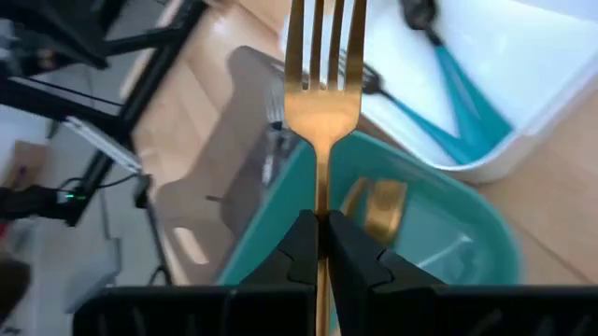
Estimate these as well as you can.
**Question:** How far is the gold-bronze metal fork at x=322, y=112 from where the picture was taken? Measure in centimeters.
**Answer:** 10.7 centimeters

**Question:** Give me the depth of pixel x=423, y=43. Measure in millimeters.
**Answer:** 261 millimeters

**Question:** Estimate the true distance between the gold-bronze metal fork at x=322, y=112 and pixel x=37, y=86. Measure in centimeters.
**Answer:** 60.5 centimeters

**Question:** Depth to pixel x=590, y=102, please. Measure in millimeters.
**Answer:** 184 millimeters

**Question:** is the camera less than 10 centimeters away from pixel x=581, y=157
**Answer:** no

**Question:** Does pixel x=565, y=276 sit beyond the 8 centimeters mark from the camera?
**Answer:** yes

